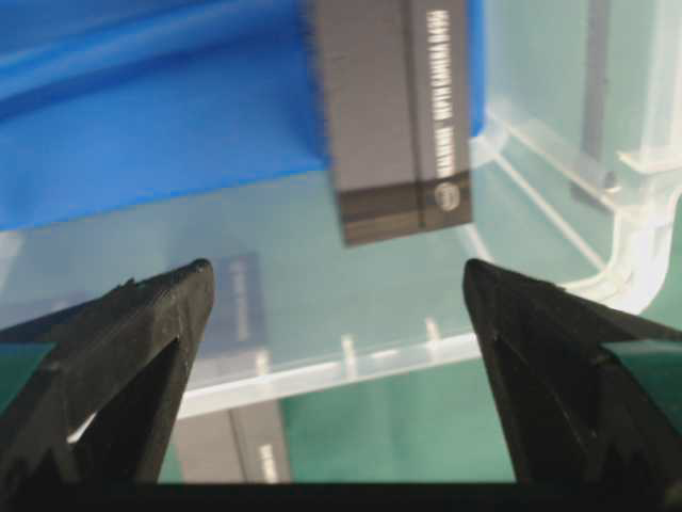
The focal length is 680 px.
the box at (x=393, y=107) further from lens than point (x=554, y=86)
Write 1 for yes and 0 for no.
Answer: 0
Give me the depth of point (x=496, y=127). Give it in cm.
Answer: It's about 34.0 cm away.
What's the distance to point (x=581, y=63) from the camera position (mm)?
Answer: I'd say 282 mm.
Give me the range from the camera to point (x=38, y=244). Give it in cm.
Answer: That's 36.5 cm.
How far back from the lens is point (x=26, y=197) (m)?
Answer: Close to 0.327 m.
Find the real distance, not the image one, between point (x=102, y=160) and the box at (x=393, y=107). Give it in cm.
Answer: Looks like 15.9 cm.
